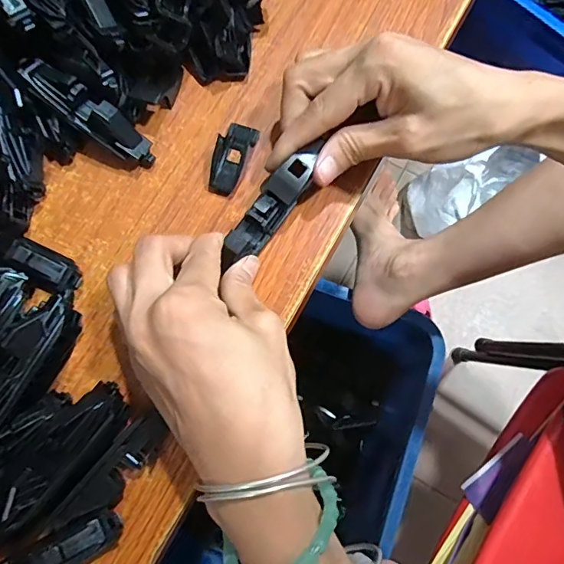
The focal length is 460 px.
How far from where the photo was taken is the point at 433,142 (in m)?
0.218

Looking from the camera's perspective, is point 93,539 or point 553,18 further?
point 553,18

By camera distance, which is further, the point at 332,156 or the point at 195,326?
the point at 332,156

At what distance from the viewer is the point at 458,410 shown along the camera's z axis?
2.648 ft

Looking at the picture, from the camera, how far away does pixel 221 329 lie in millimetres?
180

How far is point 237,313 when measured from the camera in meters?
0.209

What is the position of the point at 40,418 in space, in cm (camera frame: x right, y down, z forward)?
(-11.2, 6.4, 21.3)

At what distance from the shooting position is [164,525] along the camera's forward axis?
0.226 meters

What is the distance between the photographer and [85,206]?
0.265m

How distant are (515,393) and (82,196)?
30.35 inches

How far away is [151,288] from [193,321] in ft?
0.099

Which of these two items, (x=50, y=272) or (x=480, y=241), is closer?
(x=50, y=272)

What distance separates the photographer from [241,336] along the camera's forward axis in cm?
18.4

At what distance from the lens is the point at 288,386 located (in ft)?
0.614

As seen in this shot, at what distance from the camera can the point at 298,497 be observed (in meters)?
0.177

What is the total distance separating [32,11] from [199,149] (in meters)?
0.106

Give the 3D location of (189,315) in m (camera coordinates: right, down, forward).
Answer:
(-0.035, 0.013, 0.176)

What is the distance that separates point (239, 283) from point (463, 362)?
691mm

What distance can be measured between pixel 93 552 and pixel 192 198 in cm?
18.5

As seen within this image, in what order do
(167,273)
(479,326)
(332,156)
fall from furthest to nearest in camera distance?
1. (479,326)
2. (332,156)
3. (167,273)

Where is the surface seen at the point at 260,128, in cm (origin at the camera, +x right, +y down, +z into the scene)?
(-1.2, -9.0, 26.9)

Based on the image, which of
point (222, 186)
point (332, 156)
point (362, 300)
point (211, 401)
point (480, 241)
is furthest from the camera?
point (362, 300)

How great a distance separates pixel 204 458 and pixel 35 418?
0.298ft
